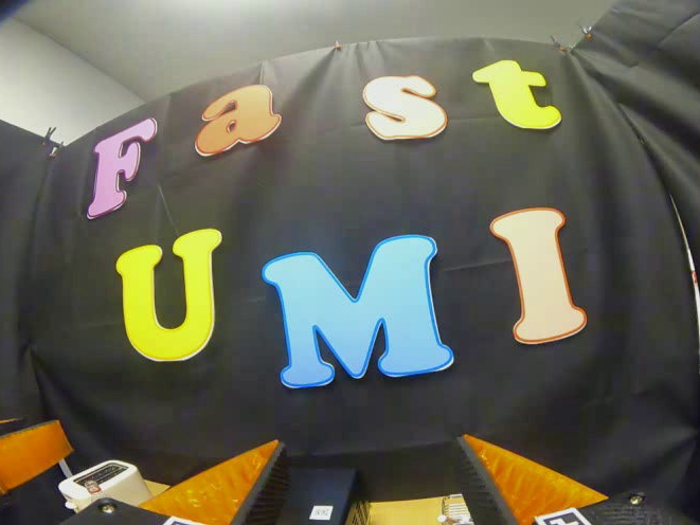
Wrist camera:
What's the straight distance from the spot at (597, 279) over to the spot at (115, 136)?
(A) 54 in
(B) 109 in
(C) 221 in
A
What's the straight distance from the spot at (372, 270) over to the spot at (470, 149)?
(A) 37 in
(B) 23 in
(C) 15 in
C
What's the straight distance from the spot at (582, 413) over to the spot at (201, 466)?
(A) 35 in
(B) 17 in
A
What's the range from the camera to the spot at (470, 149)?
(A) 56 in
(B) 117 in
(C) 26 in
C
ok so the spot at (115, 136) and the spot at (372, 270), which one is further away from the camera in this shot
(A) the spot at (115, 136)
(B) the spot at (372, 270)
A
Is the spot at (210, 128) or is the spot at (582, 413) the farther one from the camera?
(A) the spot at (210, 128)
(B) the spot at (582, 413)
A
